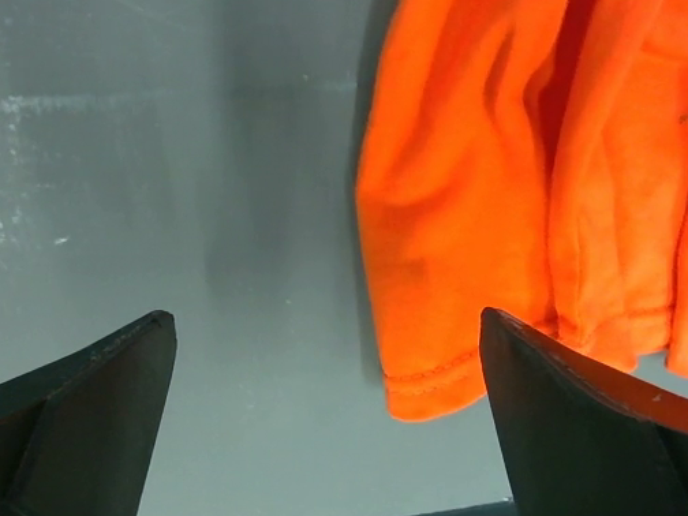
Seen from the camera, the orange t-shirt at (534, 130) lies at a depth of 15.9 centimeters.
Looking through the camera, point (97, 451) is about 9.9 centimeters away.
From the viewpoint of this photo, point (601, 463) is 8.4 centimeters away.
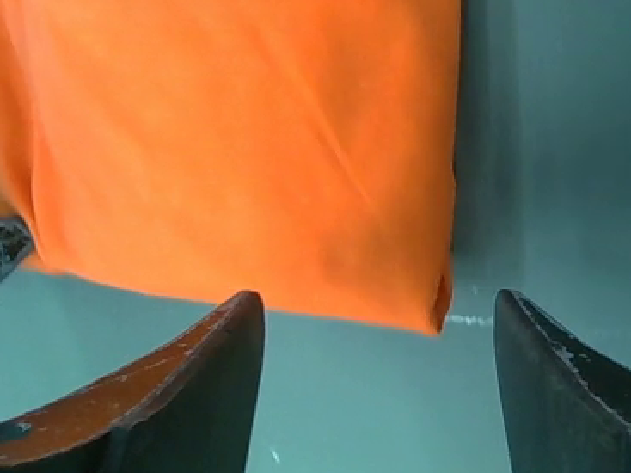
Seen from the camera, the hem at (224, 52) lies at a depth of 16.0 centimeters.
Looking through the camera, point (616, 417) is about 7.8 centimeters away.
From the viewpoint of this photo, point (191, 55) is 16.5 centimeters away.
